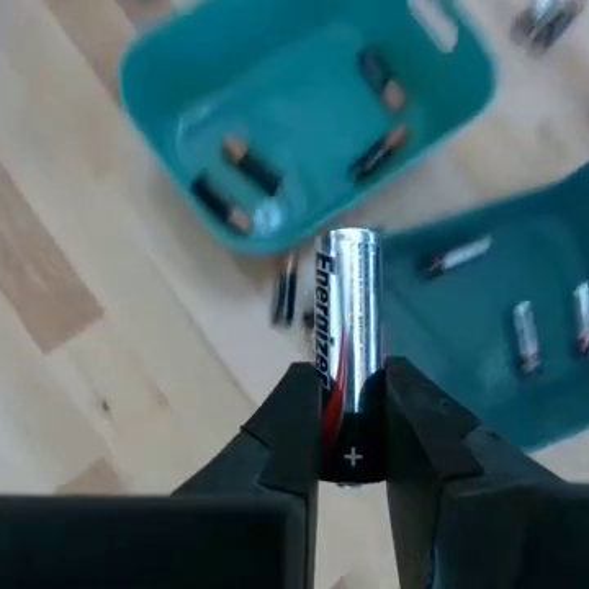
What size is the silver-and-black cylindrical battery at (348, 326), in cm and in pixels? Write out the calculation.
Physical size ≈ 4.7 cm
Endpoints: (345, 229), (353, 482)
Size in pixels = √((353 - 345)² + (482 - 229)²) = 253 px
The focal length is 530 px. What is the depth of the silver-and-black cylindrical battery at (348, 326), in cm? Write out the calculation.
Depth = focal length · physical size / size in pixels = 530 · 4.7 / 253 = 9.8 cm
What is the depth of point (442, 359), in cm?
37.1
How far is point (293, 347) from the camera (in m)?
0.363
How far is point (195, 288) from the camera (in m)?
0.360
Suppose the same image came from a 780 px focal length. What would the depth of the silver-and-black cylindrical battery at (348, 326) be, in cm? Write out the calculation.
Depth = focal length · physical size / size in pixels = 780 · 4.7 / 253 = 14.5 cm
